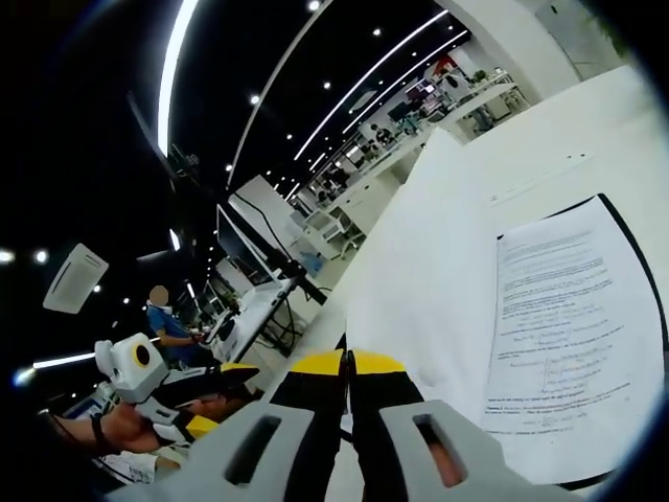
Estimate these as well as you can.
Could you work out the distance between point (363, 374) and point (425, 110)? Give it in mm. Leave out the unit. 5219
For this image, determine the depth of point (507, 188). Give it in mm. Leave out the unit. 333
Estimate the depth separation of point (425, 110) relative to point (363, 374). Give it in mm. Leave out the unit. 3705
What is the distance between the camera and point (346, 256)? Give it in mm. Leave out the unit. 3510
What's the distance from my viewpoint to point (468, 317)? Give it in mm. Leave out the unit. 217
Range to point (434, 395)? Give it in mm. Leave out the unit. 174
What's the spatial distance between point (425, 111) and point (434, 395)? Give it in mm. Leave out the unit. 5142
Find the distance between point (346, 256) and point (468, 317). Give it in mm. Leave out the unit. 3294
